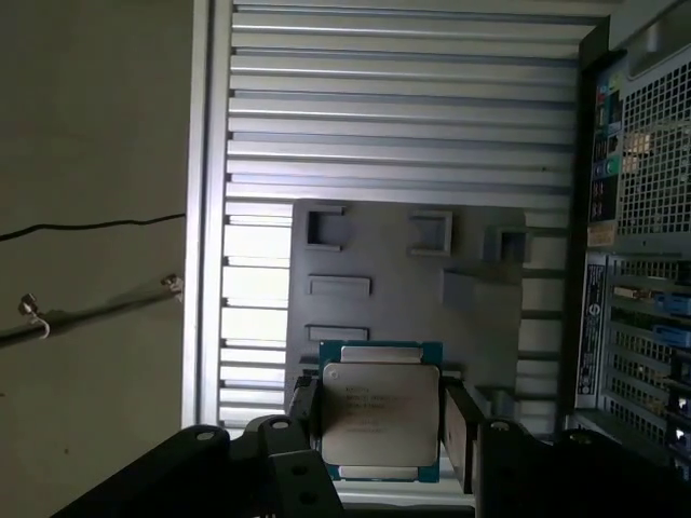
Pixel (201, 23) sits 40 cm from the camera.
The camera is separated from pixel (162, 53) by 121 cm.
The straight-line distance between pixel (448, 296) and pixel (581, 22) is 28 cm.
The depth of pixel (173, 193) is 122 cm.
The scene depth at pixel (393, 496) is 42 cm.
The distance between the lens and pixel (448, 296) is 38 cm.
From the viewpoint of this photo, pixel (581, 22) is 39 cm away.
